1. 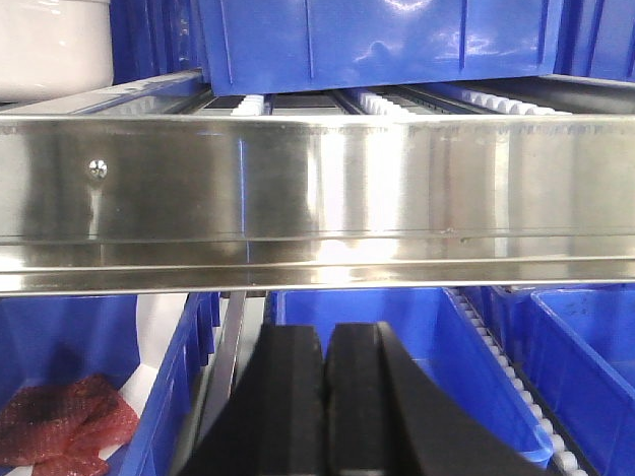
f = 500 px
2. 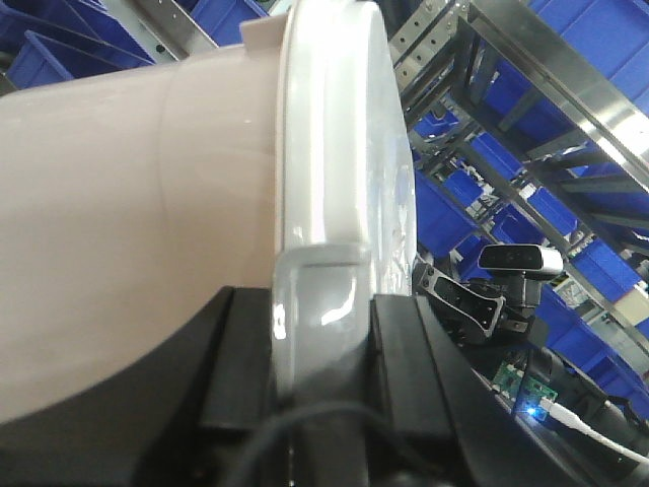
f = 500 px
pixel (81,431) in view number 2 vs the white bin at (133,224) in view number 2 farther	The white bin at (133,224) in view number 2.
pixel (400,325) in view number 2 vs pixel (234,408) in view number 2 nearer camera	Pixel (234,408) in view number 2.
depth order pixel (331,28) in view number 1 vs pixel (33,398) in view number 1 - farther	Pixel (33,398) in view number 1.
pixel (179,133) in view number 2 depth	13 cm.
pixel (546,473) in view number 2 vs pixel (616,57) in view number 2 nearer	Pixel (546,473) in view number 2.
